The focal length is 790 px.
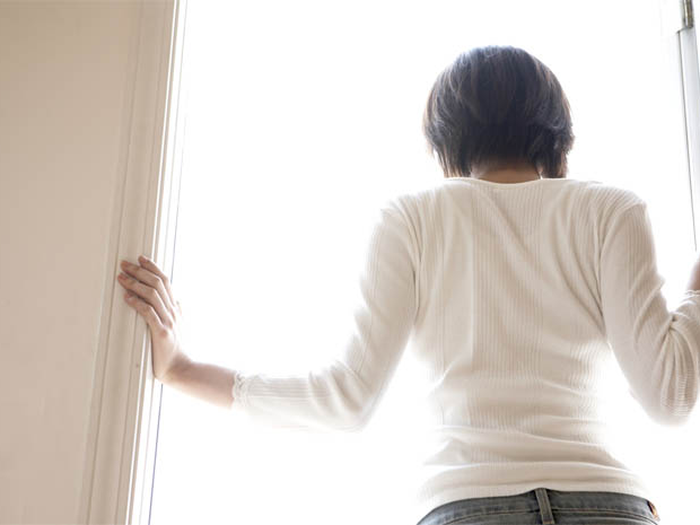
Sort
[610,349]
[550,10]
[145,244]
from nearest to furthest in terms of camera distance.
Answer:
[610,349]
[145,244]
[550,10]

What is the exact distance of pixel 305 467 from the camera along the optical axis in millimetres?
1389

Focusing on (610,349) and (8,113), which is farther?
(8,113)

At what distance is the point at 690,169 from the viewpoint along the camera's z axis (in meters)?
1.41

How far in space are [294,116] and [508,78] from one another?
0.45 meters

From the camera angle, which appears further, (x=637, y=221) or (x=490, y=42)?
(x=490, y=42)

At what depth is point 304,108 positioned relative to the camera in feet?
5.04

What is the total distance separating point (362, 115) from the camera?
60.3 inches

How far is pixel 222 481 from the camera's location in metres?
1.38

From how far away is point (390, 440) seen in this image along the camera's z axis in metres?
1.39

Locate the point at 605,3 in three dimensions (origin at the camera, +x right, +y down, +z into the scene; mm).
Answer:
(507, -513, 1552)

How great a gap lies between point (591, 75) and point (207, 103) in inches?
29.3

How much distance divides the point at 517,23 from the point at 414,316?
2.37ft

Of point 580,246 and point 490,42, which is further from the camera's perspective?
point 490,42

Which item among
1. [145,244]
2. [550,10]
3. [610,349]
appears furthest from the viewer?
[550,10]

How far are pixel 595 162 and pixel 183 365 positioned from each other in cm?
84

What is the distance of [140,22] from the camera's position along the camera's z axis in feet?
4.70

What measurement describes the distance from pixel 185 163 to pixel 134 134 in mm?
107

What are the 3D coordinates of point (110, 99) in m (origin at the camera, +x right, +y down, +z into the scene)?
(-0.42, -0.29, 1.41)

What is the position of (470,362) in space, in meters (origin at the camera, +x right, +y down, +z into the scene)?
(0.16, 0.14, 1.08)

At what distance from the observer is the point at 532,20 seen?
1.57 metres

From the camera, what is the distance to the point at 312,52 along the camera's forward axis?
1.57m

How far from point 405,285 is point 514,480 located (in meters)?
0.33
